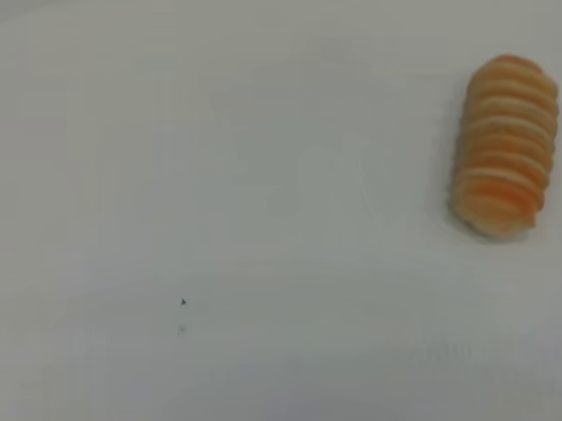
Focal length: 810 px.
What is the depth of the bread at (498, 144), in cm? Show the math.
True span ≈ 6.1 cm
Endpoints: (460, 139), (552, 153)
Span in the image = sqrt((552 - 460)^2 + (153 - 139)^2) = 93 px
Depth = focal length * true span / span in the image = 810 * 6.1 / 93 = 53.1 cm
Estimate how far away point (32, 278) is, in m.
0.524
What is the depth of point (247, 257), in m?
0.532
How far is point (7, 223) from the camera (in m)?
0.547
